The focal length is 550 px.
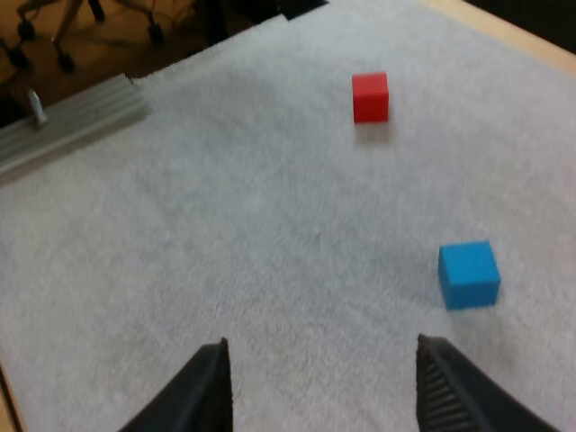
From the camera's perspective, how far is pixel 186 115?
26.97 inches

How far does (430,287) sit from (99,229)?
34.0 cm

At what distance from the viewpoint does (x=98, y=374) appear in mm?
467

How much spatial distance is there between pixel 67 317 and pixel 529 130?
0.510 meters

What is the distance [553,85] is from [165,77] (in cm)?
48.8

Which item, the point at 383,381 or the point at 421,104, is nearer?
the point at 383,381

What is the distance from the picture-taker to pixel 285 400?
0.434 meters

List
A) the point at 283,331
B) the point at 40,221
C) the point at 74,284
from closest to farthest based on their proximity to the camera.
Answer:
the point at 283,331, the point at 74,284, the point at 40,221

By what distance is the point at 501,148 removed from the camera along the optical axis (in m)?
0.587

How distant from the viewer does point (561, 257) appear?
0.491m

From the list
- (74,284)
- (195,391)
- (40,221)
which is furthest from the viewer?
(40,221)

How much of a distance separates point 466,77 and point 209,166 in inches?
12.95

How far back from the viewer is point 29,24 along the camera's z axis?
7.739 feet

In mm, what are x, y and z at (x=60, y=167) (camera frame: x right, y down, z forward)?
(-273, -66, 646)

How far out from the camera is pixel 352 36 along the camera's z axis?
2.482 feet

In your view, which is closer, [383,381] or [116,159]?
[383,381]

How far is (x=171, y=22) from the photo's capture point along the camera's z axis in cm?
235.6

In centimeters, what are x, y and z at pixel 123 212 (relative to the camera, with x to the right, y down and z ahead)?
(-18.2, -1.2, 58.8)

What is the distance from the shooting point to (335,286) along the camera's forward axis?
49.8 cm

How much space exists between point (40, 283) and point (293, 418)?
0.286m

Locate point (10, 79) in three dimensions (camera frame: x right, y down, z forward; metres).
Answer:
(-1.140, -0.582, 2.217)

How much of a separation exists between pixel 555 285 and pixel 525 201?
9.9 cm

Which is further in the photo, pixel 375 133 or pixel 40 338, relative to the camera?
pixel 375 133
